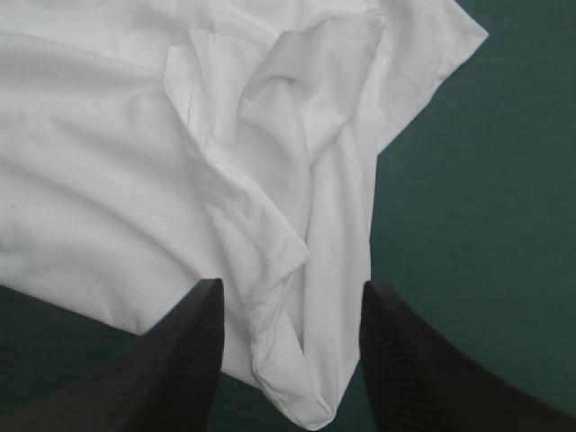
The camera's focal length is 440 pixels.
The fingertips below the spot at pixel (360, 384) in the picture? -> no
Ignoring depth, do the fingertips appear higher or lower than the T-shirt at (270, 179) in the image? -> lower
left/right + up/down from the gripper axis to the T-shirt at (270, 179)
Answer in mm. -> left 13 millimetres, then down 26 millimetres
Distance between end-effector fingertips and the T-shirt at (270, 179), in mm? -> 193 millimetres
